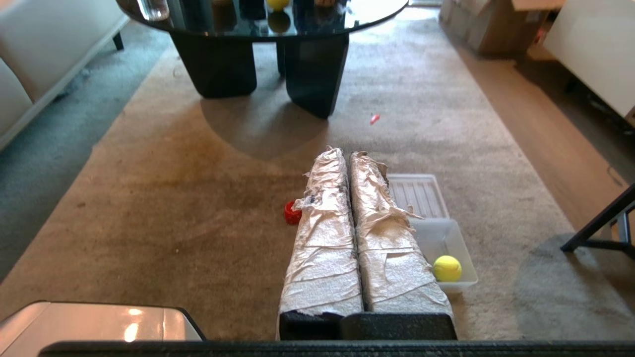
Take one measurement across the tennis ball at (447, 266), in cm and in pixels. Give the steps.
Real size ~ 6.3 cm
Edges: (447, 255), (447, 281)
Apparent size = 281 - 255 = 26 px
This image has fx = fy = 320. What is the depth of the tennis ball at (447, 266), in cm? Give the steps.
Depth = focal length * real size / apparent size = 320 * 6.3 / 26 = 77.5 cm
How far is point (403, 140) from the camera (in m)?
1.20
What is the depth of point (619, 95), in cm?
119.8
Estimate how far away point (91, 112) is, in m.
1.26
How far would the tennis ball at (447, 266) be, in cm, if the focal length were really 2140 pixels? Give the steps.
Depth = focal length * real size / apparent size = 2140 * 6.3 / 26 = 518.5 cm
